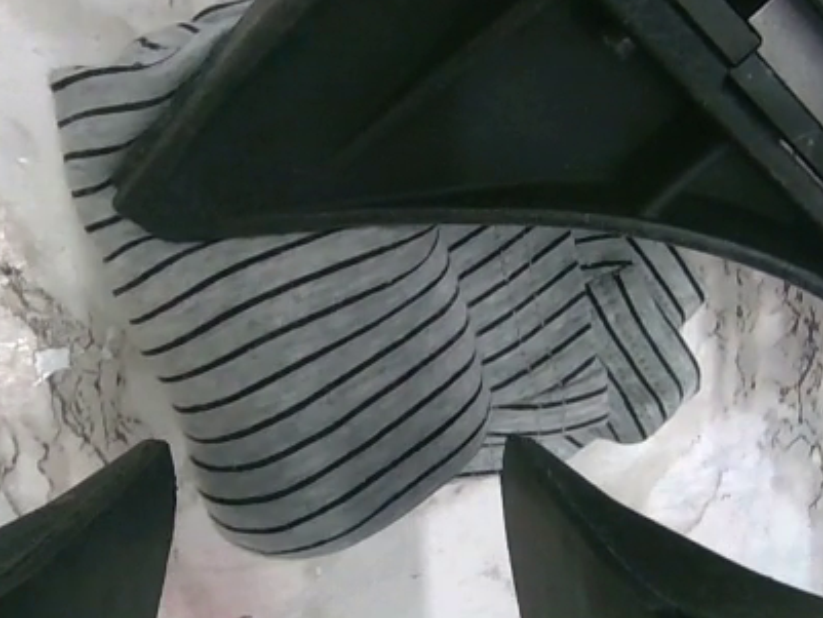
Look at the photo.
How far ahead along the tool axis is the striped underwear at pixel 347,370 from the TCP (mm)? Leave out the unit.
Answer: 9
